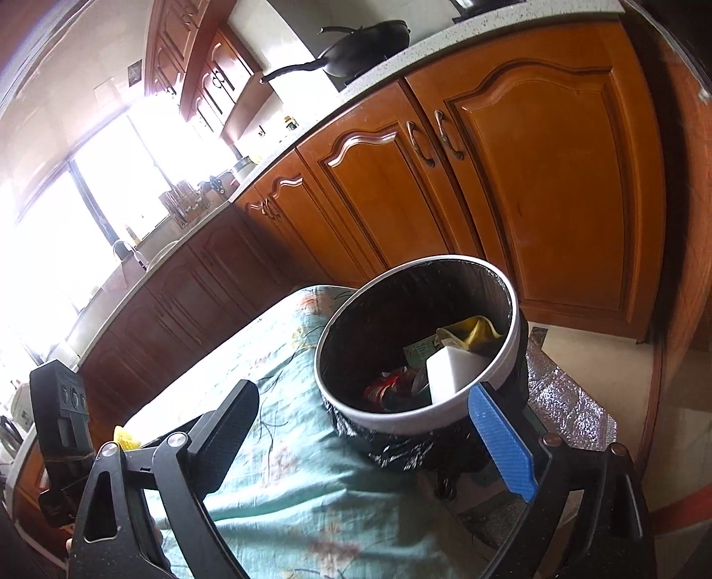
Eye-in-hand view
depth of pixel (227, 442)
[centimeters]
7.9 cm.
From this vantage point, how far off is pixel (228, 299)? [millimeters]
1426 mm.
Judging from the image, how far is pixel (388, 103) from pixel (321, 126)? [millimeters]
220 mm.
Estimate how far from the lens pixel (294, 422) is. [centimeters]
24.9 cm.
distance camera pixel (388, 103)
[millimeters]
433 mm.
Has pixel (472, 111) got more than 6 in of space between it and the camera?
Yep.
